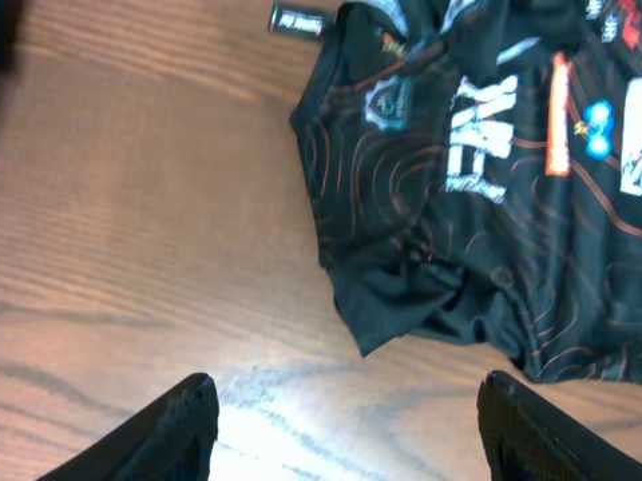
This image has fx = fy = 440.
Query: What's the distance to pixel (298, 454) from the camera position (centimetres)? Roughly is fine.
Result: 31
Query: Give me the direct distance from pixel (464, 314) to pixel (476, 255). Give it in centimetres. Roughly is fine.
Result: 4
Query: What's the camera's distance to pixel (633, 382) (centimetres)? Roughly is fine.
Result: 31
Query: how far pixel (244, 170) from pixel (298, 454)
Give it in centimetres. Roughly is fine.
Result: 21
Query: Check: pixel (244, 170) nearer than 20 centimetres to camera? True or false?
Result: false
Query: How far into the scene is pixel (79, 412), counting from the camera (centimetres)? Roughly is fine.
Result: 31
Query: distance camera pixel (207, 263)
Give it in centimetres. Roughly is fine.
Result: 33
